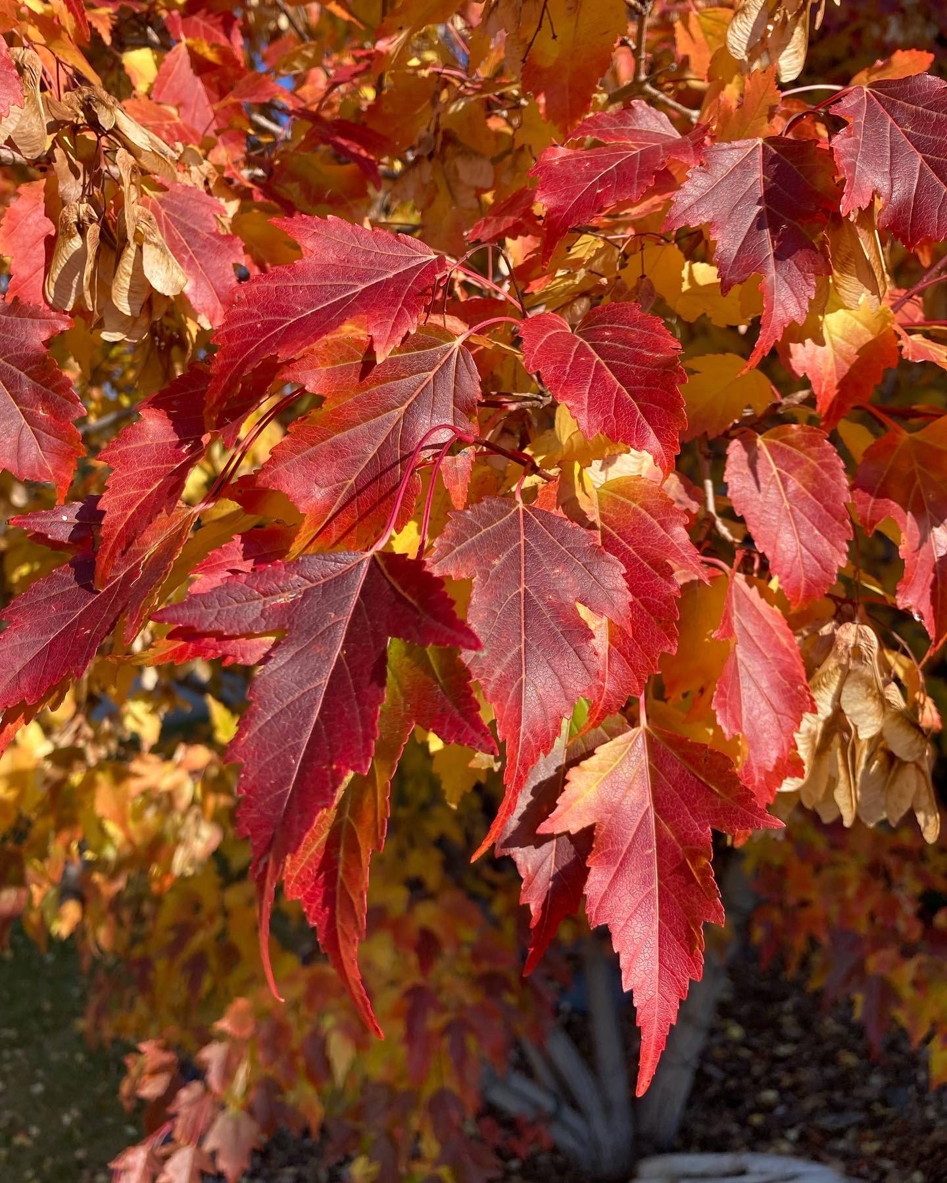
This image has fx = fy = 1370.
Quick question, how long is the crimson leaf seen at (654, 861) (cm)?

7.0 centimeters

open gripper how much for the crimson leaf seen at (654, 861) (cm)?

4.6 centimeters

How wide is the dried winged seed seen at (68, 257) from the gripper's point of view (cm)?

0.7 centimeters

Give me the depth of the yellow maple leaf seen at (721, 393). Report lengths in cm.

29.9 centimeters

